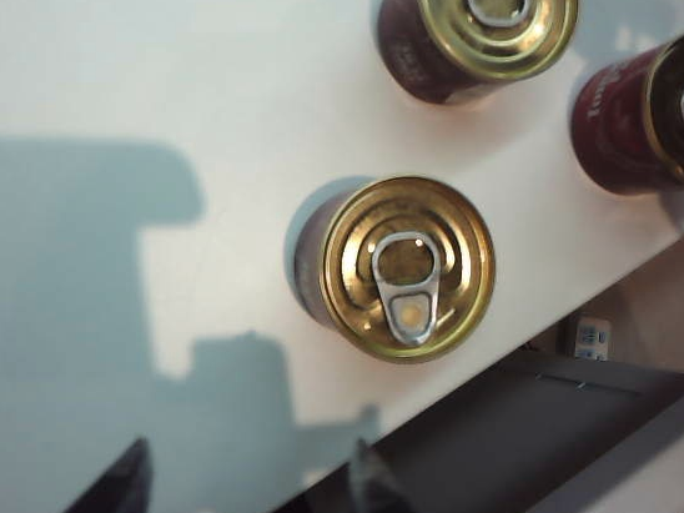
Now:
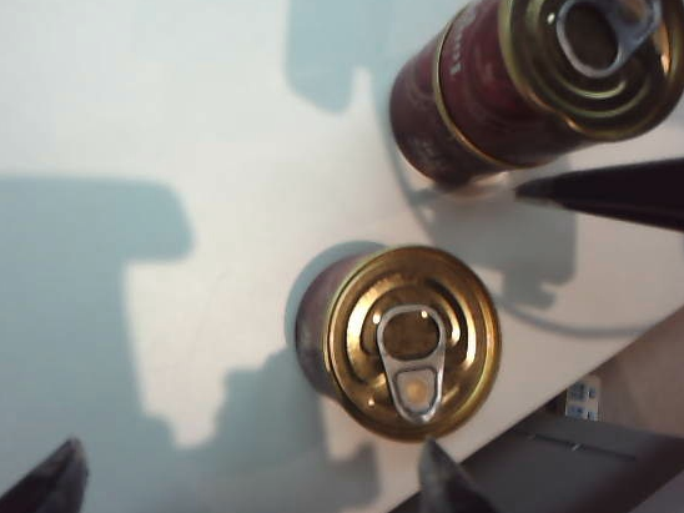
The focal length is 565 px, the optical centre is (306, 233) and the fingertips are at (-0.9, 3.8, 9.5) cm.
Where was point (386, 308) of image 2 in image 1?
[381, 237]
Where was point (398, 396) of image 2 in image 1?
[394, 320]
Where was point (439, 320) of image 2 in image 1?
[434, 247]
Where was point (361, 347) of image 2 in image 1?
[356, 275]
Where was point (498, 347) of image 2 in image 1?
[492, 271]
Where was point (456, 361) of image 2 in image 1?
[450, 286]
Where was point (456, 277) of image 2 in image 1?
[450, 205]
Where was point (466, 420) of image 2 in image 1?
[460, 341]
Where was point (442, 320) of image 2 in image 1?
[436, 247]
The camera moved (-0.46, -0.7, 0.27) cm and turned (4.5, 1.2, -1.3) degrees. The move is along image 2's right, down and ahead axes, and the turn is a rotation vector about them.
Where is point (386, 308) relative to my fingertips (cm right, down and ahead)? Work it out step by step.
In image 1: (381, 237)
Lens distortion: small
Corrected for the turn = (381, 237) rotated by (-4.5, -1.2, 1.3) degrees = (369, 283)
Shift in y = 283 - 308 = -25 px
Pixels from centre = 283 - 233 = 50 px
Depth = (focal length * move down - pixels from centre * move ahead) / shift = (565 * (-0.7) - 50 * 0.27) / (-25) = (-395.5 - 13.5) / (-25) = -409 / (-25) = 16.4 cm
Right of the camera = (x - centre x) * depth / focal length = (386 - 306) * 16.4 / 565 = 2.3 cm
Down from the camera = (y - centre y) * depth / focal length = (308 - 233) * 16.4 / 565 = 2.2 cm
From the fingertips = (right, down, depth) - fingertips = (2.3, 2.2, 16.4) - (-0.9, 3.8, 9.5) = (3.2, -1.6, 6.9) cm
Would closing now pinch that exact spot? no
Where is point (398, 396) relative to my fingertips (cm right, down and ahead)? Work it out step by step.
In image 1: (394, 320)
Lens distortion: small
Corrected for the turn = (394, 320) rotated by (-4.5, -1.2, 1.3) degrees = (381, 368)
Shift in y = 368 - 396 = -28 px
Pixels from centre = 368 - 233 = 135 px
Depth = (focal length * move down - pixels from centre * move ahead) / shift = (565 * (-0.7) - 135 * 0.27) / (-28) = (-395.5 - 36.45) / (-28) = -431.95 / (-28) = 15.4 cm
Right of the camera = (x - centre x) * depth / focal length = (398 - 306) * 15.4 / 565 = 2.5 cm
Down from the camera = (y - centre y) * depth / focal length = (396 - 233) * 15.4 / 565 = 4.4 cm
From the fingertips = (right, down, depth) - fingertips = (2.5, 4.4, 15.4) - (-0.9, 3.8, 9.5) = (3.4, 0.6, 5.9) cm
Would closing now pinch that exact spot? no
